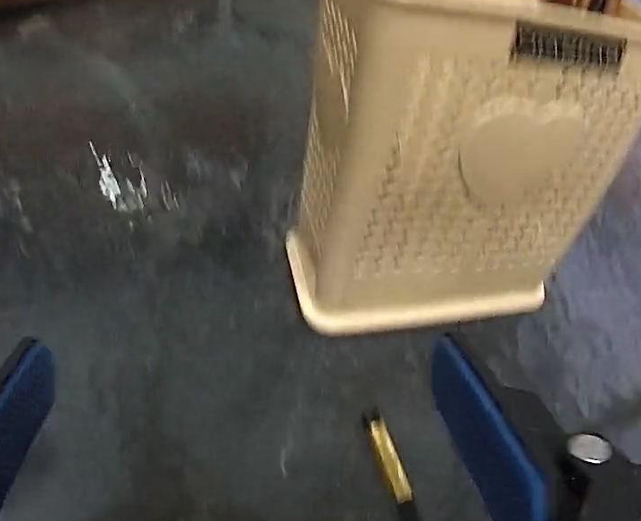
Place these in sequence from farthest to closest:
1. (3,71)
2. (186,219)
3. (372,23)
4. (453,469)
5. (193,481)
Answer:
(3,71), (186,219), (453,469), (193,481), (372,23)

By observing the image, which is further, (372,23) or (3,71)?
(3,71)

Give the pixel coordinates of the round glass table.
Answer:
(68, 214)

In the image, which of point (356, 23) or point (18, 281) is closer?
point (356, 23)

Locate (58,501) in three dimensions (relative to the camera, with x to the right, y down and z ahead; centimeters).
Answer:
(-9.1, 9.2, 17.1)

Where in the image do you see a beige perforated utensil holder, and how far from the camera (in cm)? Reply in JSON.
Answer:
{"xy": [461, 134], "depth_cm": 17.8}

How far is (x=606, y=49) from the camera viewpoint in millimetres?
163

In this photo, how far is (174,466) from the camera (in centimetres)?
19.2

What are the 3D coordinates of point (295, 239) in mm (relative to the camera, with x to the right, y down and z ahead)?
(-12, -11, 277)

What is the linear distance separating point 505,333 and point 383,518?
0.382ft

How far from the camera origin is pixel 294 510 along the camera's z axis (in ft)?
0.620

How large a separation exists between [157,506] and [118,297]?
10.2 centimetres

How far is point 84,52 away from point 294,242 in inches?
10.63

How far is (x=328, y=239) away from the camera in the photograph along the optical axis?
21.4cm

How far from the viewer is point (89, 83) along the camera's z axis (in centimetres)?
36.7

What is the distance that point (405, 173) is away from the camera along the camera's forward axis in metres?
0.187

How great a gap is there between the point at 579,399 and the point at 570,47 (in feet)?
0.548

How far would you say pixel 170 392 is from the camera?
213 millimetres

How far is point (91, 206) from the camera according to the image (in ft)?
0.913
